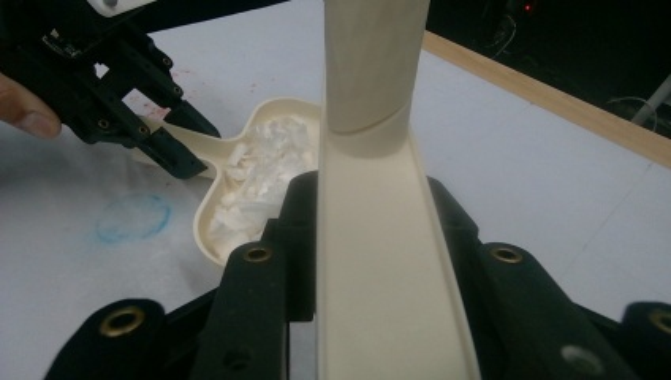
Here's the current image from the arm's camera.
Which sits further from the lens, the point at (x=163, y=140) or the point at (x=606, y=132)?
The point at (x=606, y=132)
what is distance of the point at (x=19, y=121) to the camera
184 mm
please estimate depth for the point at (x=364, y=54)
82 mm
Is the point at (x=16, y=159) nearer to the camera than the point at (x=583, y=41), or the other way round?
The point at (x=16, y=159)
From this vantage point, how far off is the point at (x=102, y=51)?
212 mm
